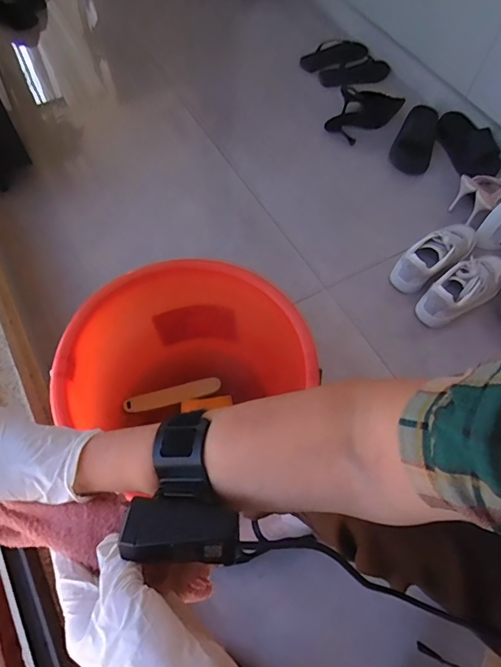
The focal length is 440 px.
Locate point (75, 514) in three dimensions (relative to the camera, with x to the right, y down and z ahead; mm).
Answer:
(-120, 125, 301)

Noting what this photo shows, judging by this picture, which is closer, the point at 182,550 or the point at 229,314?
the point at 182,550

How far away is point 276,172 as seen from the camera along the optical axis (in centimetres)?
115.4

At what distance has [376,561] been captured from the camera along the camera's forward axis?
0.348 m

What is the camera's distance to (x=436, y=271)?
2.960 ft

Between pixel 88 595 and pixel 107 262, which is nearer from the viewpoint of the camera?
pixel 88 595

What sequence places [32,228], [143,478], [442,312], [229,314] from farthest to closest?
[32,228] → [442,312] → [229,314] → [143,478]

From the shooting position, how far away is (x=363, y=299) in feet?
3.103

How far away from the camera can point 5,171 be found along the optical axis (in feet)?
3.290

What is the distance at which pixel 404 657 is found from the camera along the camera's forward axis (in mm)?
660

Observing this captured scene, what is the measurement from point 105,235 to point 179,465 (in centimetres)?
89.2

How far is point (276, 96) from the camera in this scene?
120.3 centimetres

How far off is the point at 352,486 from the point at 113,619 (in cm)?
14.9

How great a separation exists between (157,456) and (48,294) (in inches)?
31.82

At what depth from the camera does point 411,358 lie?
35.61 inches

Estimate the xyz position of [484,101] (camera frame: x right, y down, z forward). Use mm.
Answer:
(583, -579, 1089)

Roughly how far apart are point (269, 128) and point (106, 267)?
57.2 cm

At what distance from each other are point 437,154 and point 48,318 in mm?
1025

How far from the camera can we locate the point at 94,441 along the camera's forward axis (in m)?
0.314

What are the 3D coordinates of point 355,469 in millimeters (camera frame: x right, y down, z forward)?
(63, 81, 261)

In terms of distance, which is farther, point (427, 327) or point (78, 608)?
point (427, 327)

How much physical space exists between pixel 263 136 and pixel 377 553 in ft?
3.501

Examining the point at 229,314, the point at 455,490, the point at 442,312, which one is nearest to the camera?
the point at 455,490
